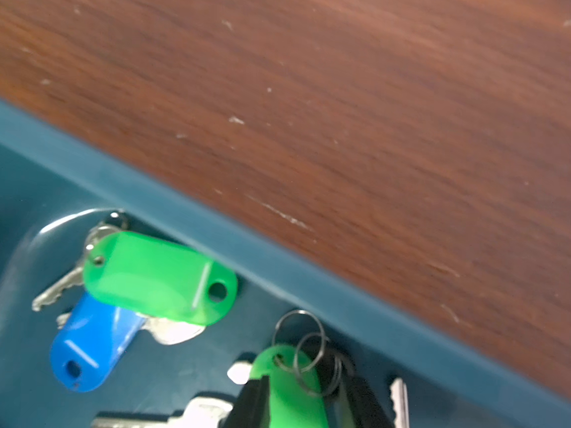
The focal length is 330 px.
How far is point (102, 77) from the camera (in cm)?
13.0
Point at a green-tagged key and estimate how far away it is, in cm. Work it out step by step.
Pixel: (144, 274)
Edges: (86, 258), (234, 299)
Span in pixels = √((234 − 86)² + (299 − 258)²) = 154 px
True span ≈ 5.1 cm
Depth = focal length × true span ÷ span in pixels = 330 × 5.1 ÷ 154 = 10.9 cm
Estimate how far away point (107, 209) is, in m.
0.121
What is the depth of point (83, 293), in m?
0.121
